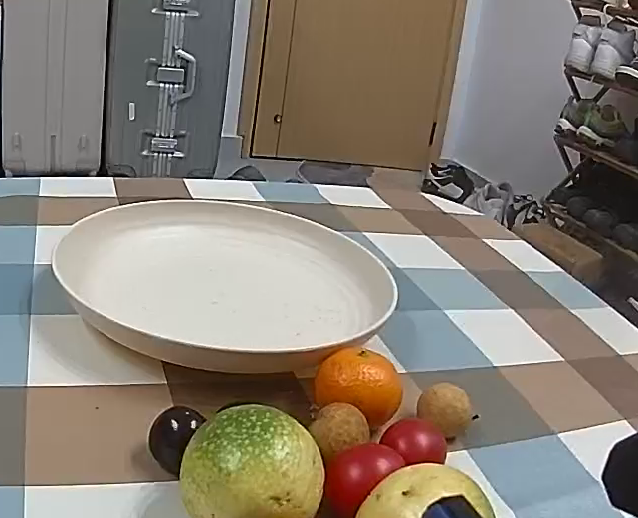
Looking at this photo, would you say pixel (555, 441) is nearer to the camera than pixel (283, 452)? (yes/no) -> no
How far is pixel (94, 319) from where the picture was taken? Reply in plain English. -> Depth: 12 inches.
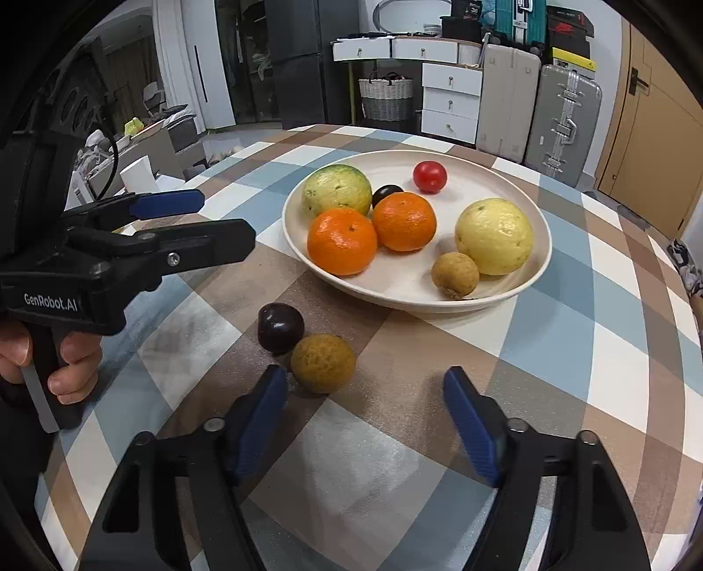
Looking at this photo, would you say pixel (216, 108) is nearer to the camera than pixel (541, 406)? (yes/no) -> no
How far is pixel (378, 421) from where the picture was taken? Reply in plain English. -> Depth: 4 inches.
